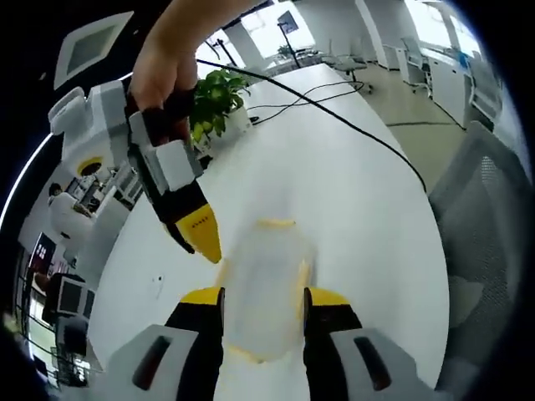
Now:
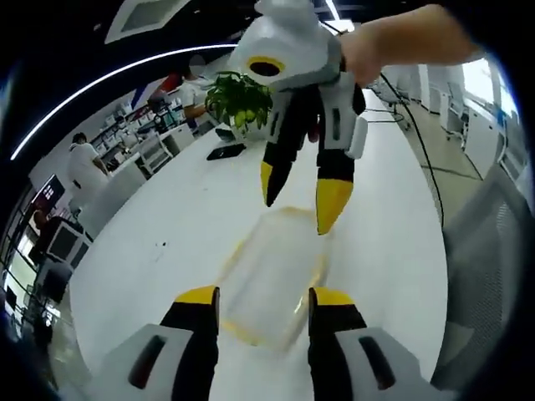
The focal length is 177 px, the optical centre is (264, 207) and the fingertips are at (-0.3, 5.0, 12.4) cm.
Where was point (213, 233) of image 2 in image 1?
[201, 258]
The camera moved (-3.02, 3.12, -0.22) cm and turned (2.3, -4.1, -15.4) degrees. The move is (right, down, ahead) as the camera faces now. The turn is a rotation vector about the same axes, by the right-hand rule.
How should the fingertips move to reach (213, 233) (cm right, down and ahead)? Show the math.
Same point in image 1: (201, 258)
Lens distortion: too large to triangulate
Depth: about 36.6 cm
Right of the camera: about -10.9 cm
Down from the camera: about 5.6 cm
From the fingertips = (right, down, depth) - fingertips = (-10.9, 5.6, 36.6) - (-0.3, 5.0, 12.4) = (-10.6, 0.6, 24.2) cm
If I closed now, would that point be between the fingertips? no
